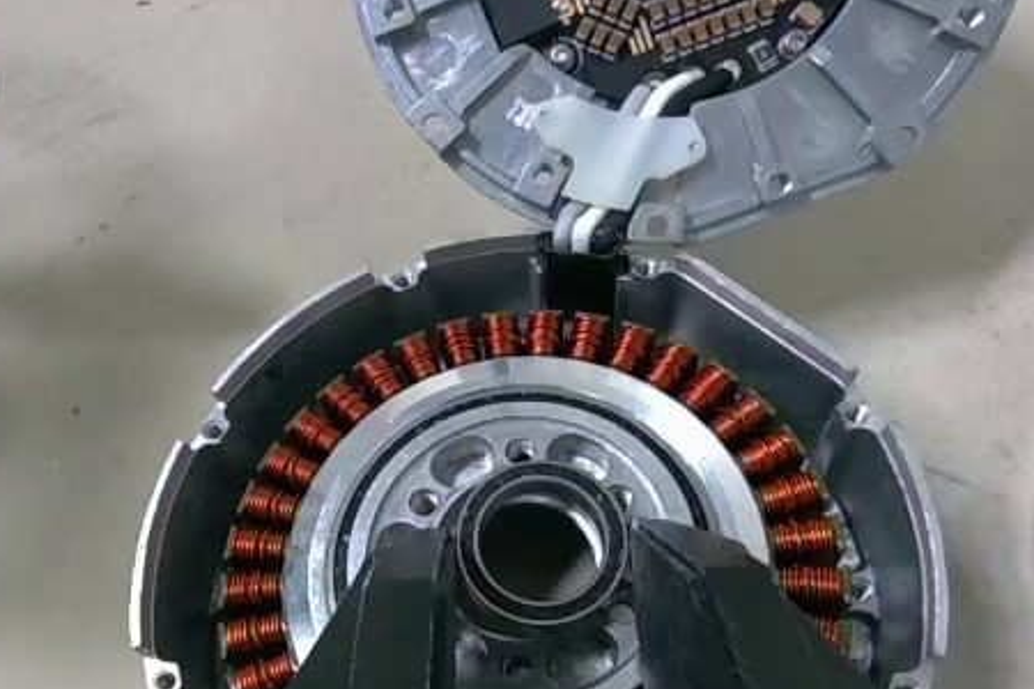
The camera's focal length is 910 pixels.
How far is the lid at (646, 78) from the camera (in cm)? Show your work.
Physical size ~ 8.0 cm
Edge pixels: (382, 78), (968, 78)
Size in pixels = 968 - 382 = 586 px
Distance from the camera = focal length * physical size / size in pixels = 910 * 8.0 / 586 = 12.4 cm
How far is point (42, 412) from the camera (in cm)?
16.8
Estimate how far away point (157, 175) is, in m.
0.190
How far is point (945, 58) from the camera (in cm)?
12.0
